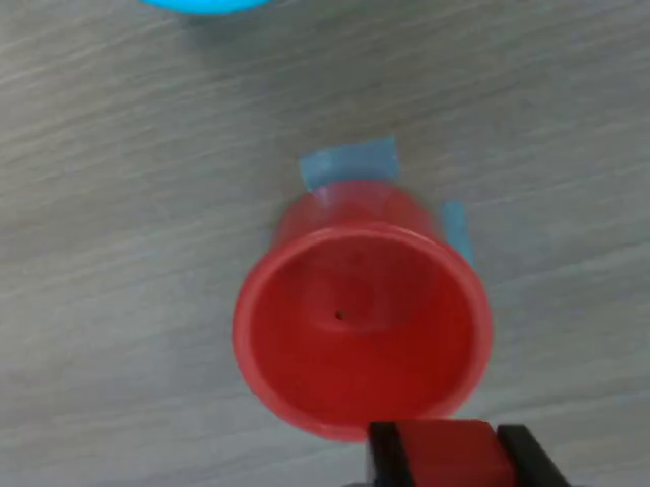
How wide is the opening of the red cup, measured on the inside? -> 8.8 centimetres.
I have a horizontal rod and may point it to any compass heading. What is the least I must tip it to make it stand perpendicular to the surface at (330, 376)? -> 8°.
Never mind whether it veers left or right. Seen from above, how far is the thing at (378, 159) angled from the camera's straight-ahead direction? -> 78°.
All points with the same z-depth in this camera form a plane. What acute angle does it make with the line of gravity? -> 66°.
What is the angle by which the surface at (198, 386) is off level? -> 0°.
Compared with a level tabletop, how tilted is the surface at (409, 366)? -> 85°.
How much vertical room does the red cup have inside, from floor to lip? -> 6.6 centimetres.
